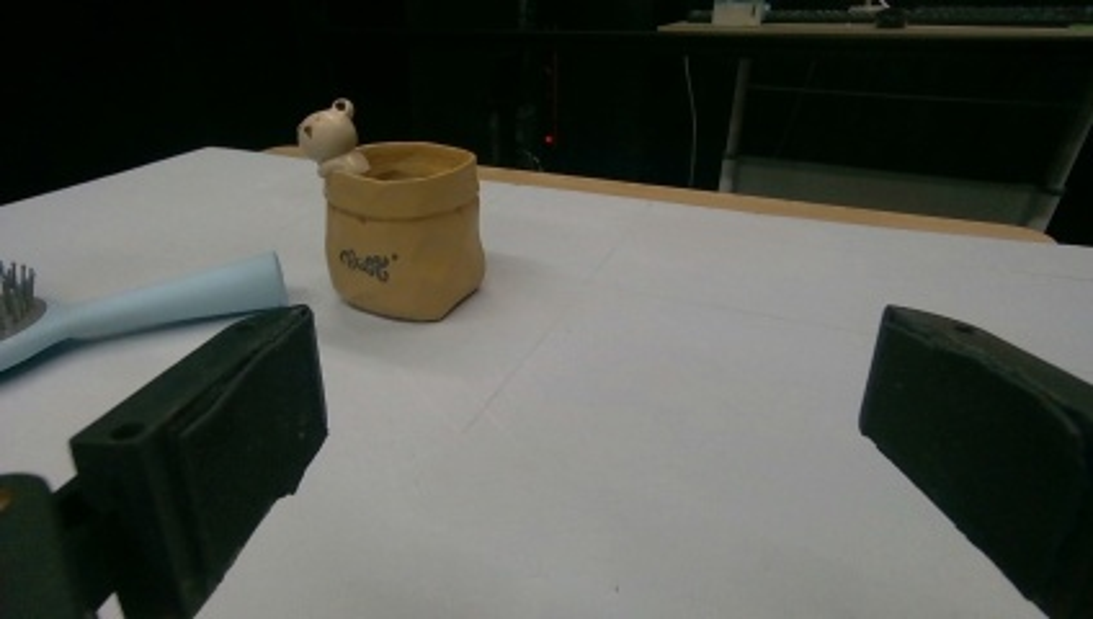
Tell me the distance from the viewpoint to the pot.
0.265 metres

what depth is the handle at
0.285 metres

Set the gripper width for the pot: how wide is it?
0.077 metres

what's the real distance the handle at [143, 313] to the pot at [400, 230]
0.144 metres

